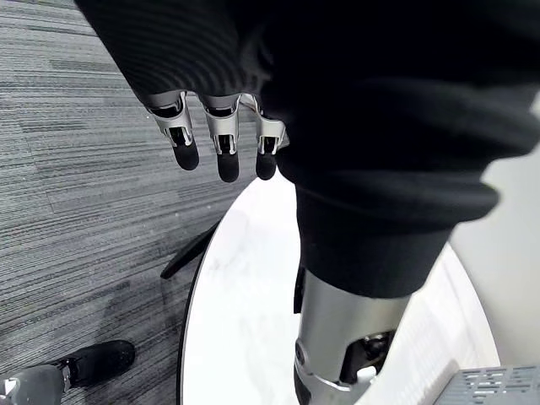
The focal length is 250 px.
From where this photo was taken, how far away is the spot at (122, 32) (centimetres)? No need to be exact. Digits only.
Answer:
7
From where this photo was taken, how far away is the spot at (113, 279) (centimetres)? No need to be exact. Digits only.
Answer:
60
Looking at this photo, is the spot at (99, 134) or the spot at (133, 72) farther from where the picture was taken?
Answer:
spot at (99, 134)
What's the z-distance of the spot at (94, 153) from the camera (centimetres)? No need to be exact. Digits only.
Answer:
66
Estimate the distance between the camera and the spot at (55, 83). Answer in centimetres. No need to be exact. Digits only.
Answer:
68
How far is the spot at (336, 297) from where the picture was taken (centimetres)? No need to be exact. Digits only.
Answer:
6
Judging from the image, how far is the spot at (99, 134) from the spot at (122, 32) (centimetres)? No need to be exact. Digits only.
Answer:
77
